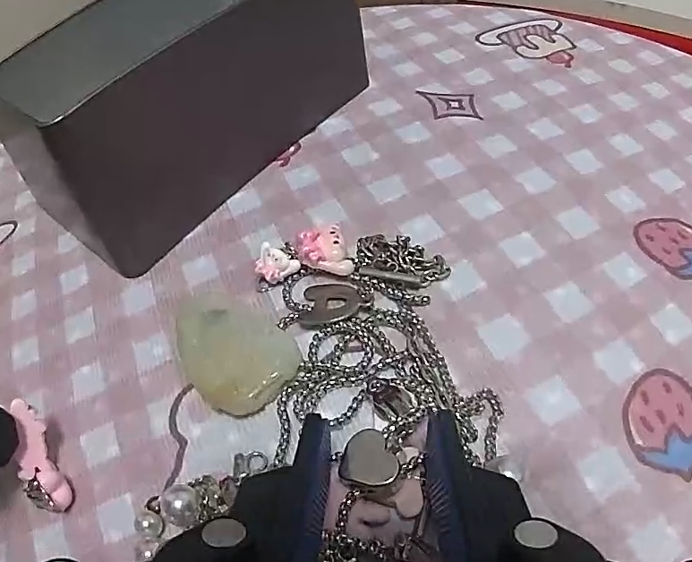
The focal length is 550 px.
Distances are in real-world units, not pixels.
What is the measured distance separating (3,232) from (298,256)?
151mm

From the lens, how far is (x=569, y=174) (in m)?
0.191

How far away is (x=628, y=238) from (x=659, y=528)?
97 mm

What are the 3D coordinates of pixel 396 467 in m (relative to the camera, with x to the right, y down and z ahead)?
(0.012, 0.045, 0.127)

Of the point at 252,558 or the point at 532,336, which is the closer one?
the point at 252,558

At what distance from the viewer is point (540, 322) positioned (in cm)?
15.4

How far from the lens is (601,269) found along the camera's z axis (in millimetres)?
162

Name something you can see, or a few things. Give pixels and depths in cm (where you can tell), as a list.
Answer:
- chains (370, 355)
- pink charm (43, 454): 13.5 cm

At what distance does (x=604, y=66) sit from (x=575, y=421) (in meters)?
0.190

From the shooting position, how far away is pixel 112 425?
152 mm

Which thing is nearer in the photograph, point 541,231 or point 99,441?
point 99,441

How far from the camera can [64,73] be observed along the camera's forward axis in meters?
0.215

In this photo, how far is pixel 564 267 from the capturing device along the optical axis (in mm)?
165

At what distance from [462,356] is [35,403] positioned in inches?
5.42

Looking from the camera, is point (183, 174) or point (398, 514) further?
point (183, 174)

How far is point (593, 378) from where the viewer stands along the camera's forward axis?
14.0cm

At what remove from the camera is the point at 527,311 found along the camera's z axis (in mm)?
157

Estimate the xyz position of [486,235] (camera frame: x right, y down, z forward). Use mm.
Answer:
(46, -15, 178)
